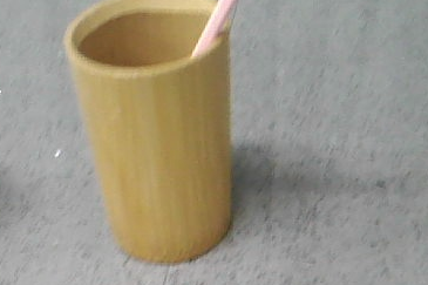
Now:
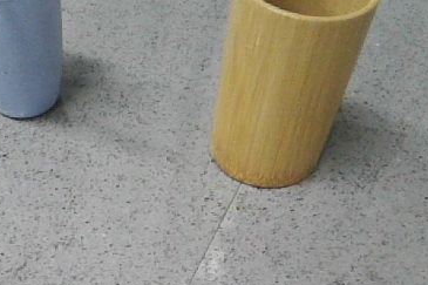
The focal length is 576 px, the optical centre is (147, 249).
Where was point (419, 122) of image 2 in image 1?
[345, 142]
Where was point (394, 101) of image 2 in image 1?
[313, 126]
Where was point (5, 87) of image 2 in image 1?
out of view
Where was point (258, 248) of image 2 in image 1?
out of view
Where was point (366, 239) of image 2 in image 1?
out of view
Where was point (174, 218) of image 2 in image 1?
out of view
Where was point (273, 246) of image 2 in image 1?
out of view
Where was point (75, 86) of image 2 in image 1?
out of view
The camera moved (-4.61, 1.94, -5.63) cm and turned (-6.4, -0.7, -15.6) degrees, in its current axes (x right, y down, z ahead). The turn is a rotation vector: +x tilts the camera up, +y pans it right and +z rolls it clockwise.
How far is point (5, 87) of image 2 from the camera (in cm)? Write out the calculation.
In image 1: out of view, so can't triangulate
Depth ≈ 41.3 cm
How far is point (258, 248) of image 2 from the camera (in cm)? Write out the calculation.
In image 1: out of view, so can't triangulate
Depth ≈ 37.7 cm
